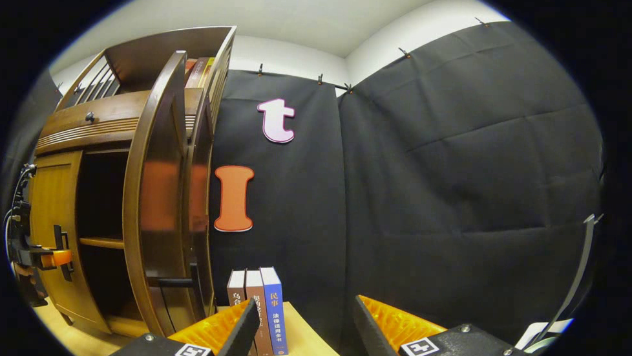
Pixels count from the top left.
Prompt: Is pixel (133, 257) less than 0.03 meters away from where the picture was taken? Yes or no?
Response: No

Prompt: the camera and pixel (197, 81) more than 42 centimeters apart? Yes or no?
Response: Yes

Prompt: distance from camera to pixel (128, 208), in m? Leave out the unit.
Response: 0.08

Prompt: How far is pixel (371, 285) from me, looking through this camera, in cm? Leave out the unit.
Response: 82

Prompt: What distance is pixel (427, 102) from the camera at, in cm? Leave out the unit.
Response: 75

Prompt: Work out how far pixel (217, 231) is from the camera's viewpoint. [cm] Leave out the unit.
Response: 81

